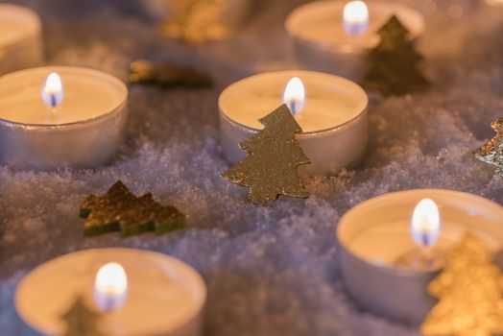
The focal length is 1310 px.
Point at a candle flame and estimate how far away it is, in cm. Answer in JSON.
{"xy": [425, 224], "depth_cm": 28.3}
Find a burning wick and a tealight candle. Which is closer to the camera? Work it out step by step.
Burning wick: pixel (423, 237), depth ≈ 28.3 cm
Tealight candle: pixel (311, 111), depth ≈ 33.9 cm
Compare the depths: 28.3 < 33.9
Closer: burning wick
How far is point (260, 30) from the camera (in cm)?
40.7
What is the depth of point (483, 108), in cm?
35.2
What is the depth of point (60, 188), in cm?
31.8
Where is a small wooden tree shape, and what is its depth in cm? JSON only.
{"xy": [272, 159], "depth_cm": 31.4}
